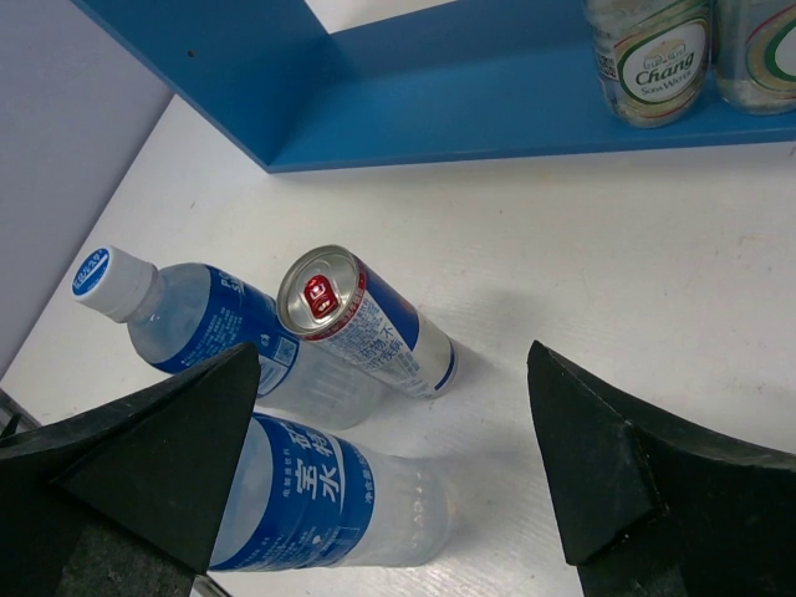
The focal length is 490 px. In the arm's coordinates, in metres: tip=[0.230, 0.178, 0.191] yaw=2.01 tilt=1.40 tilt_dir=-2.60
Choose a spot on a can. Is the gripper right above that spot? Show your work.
Can: at (336, 304)
Going straight down, the gripper lands at: (553, 456)
Offset right in the picture ≈ -0.064 m
Offset up in the picture ≈ 0.058 m
Picture right, in the arm's axes = (cos(yaw), sin(yaw)) = (cos(2.01), sin(2.01)) = (-0.425, 0.905)
Picture up, in the arm's axes = (-sin(yaw), cos(yaw)) = (-0.905, -0.425)
Move = offset right × picture right + offset up × picture up = -0.064 × (-0.425, 0.905) + 0.058 × (-0.905, -0.425) = (-0.025, -0.083) m
Target = tip + move = (0.230, 0.178) + (-0.025, -0.083) = (0.205, 0.095) m
Length of the move = √((-0.025)² + (-0.083)²) = 0.087 m
Lined up (within 0.02 m)? 0.087 ≥ 0.02, so no
